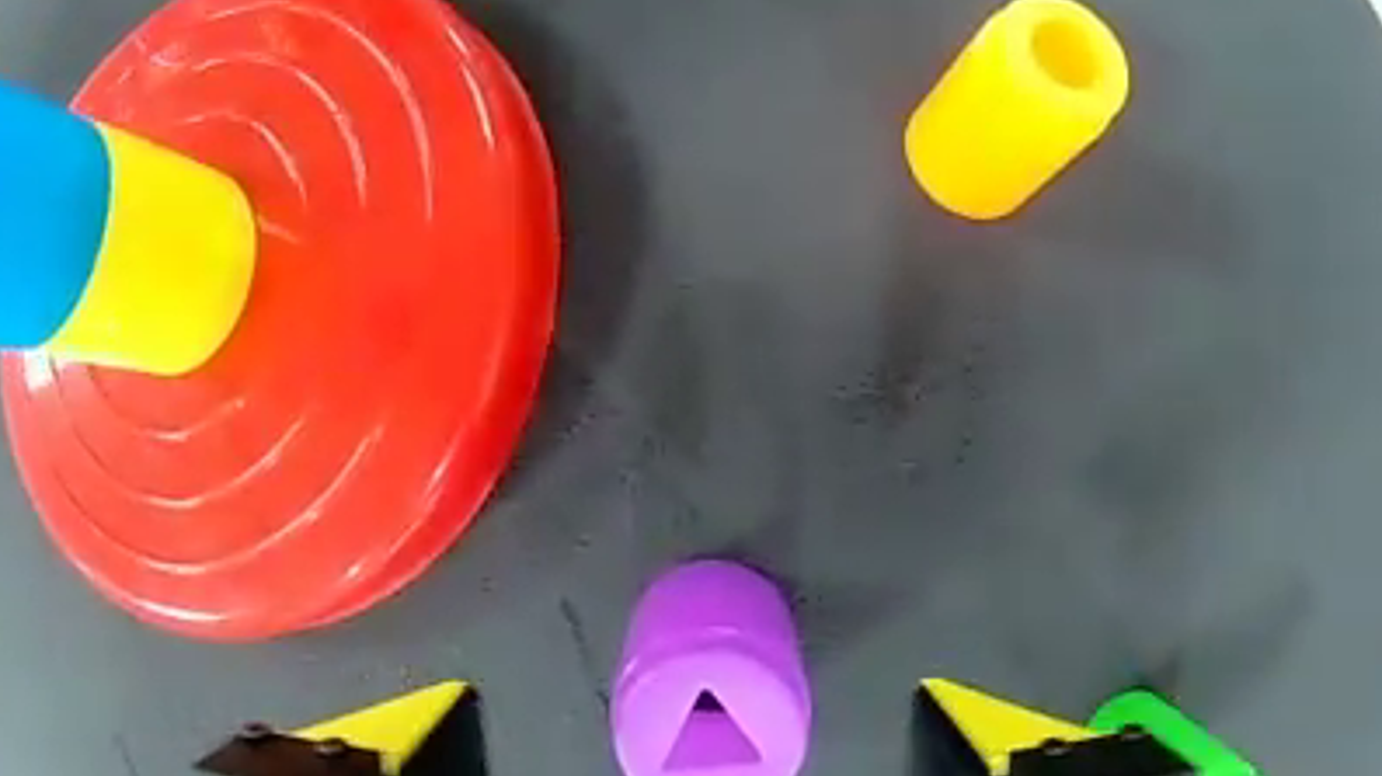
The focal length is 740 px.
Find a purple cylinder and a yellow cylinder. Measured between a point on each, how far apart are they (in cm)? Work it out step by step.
Purple cylinder: pixel (711, 683), depth ~ 10.6 cm
Yellow cylinder: pixel (1035, 88), depth ~ 10.4 cm
Difference across the image ~ 10.8 cm
Depth difference = 10.6 - 10.4 = 0.2 cm
Straight-line distance = sqrt(difference across the image**2 + depth difference**2) = sqrt(10.8**2 + 0.2**2) = 10.8 cm
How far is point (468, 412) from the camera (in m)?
0.132
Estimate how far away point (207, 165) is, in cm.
12.9
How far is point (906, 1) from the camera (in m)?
0.152
